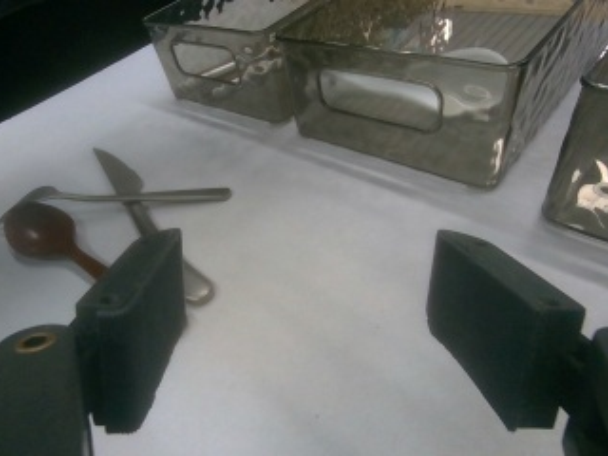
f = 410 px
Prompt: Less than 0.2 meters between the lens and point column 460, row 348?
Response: yep

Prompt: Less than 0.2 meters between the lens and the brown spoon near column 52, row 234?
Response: nope

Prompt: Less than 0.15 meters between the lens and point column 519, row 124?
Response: nope

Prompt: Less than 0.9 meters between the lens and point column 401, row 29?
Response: yep

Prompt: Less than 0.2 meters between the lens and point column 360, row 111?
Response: nope

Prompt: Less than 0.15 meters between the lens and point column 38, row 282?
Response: nope

